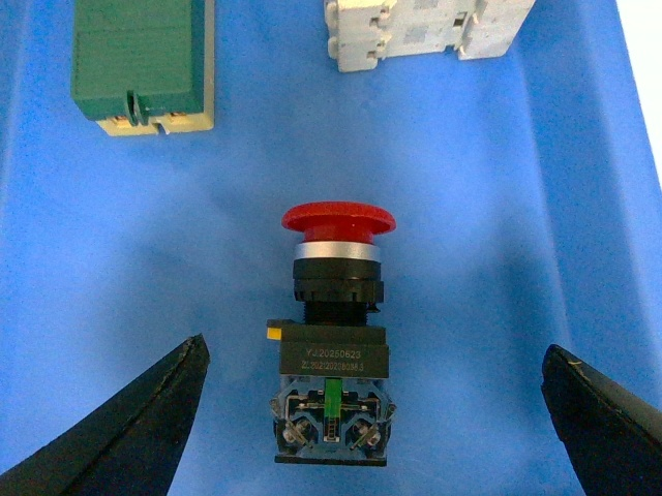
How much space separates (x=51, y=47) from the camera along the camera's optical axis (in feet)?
0.580

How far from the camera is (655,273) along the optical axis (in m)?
0.126

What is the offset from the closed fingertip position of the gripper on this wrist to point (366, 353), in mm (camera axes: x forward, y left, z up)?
(17, -1, -7)

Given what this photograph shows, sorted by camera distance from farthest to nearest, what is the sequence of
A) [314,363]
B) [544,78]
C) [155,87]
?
[544,78] > [155,87] > [314,363]

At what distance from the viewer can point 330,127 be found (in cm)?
16.8

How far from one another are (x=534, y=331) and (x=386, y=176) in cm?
8.0

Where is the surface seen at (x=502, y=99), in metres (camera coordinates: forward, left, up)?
(0.170, -0.071, 0.064)

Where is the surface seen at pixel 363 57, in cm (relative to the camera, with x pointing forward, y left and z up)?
(16.5, -1.3, 7.9)

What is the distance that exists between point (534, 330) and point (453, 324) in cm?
3.0

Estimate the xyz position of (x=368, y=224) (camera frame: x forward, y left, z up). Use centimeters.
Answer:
(12.8, -1.2, 0.9)

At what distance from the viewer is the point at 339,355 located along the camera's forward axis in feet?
0.389

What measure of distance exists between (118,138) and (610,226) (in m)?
0.187

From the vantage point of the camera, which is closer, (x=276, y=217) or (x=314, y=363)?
(x=314, y=363)

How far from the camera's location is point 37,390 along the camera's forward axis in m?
0.149

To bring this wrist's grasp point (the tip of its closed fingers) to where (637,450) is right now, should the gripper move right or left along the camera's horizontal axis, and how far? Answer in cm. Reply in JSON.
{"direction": "right", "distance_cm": 4.5}

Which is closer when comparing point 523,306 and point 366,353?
point 366,353

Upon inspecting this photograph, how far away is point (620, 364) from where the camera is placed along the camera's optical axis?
0.430 feet

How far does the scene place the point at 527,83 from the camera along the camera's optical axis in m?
0.169

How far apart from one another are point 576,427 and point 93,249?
0.166 m

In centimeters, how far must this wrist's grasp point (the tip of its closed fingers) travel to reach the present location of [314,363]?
2.3

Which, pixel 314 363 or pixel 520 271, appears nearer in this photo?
pixel 314 363

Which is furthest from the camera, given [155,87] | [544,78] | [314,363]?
[544,78]

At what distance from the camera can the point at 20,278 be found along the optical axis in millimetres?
156

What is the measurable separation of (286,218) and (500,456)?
11.0cm

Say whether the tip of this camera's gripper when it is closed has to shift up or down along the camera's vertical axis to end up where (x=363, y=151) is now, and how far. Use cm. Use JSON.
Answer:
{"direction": "up", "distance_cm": 6.3}

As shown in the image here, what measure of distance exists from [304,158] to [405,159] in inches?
1.60

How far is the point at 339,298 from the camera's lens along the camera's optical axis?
12.3cm
